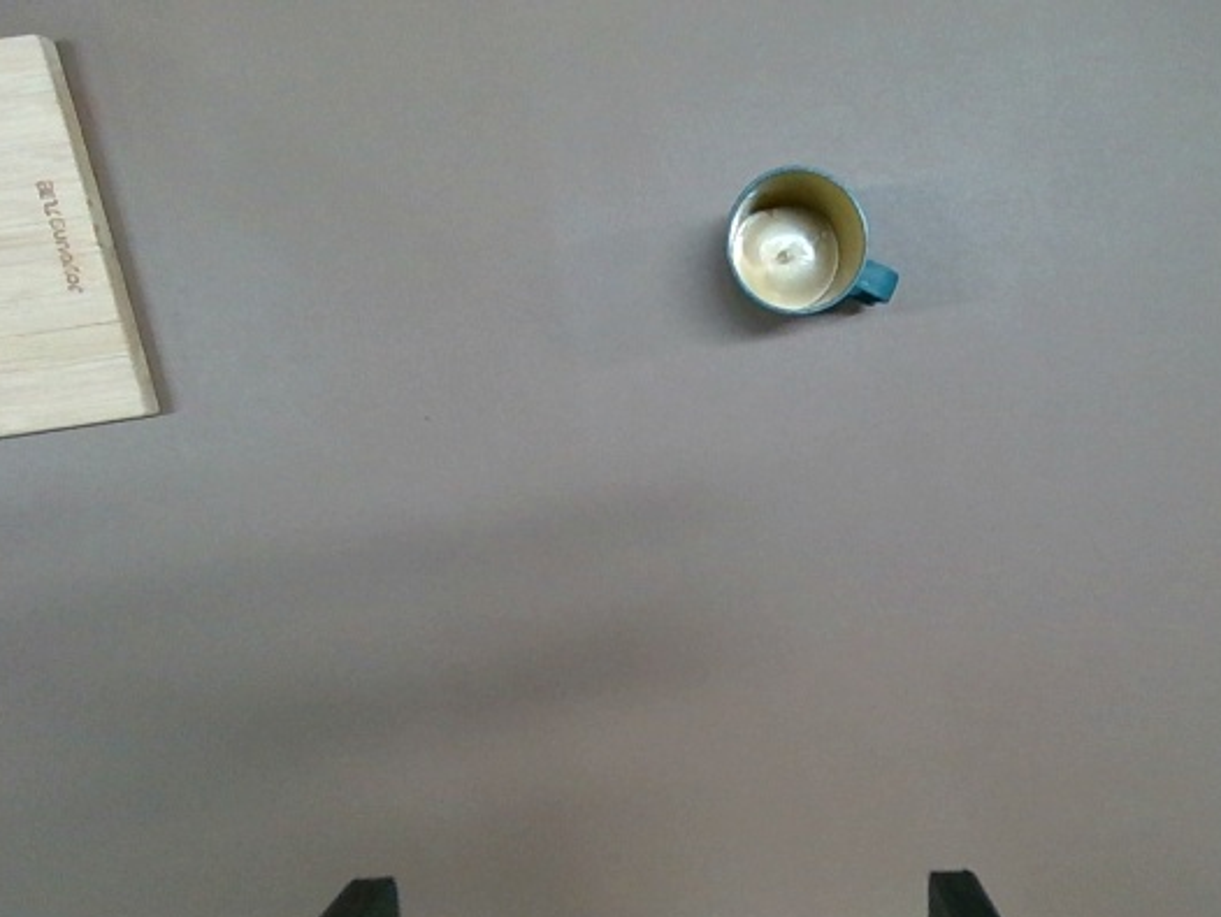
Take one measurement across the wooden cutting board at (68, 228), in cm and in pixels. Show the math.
True size ≈ 21.3 cm
Endpoints: (68, 94), (68, 425)
Size in pixels = 425 - 94 = 331 px
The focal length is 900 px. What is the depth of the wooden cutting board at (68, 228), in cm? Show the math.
Depth = focal length · true size / size in pixels = 900 · 21.3 / 331 = 57.9 cm
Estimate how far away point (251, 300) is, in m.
0.606
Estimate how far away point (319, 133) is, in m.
0.583
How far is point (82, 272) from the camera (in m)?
0.587
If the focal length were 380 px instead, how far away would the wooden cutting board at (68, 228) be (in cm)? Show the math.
Depth = focal length · true size / size in pixels = 380 · 21.3 / 331 = 24.5 cm
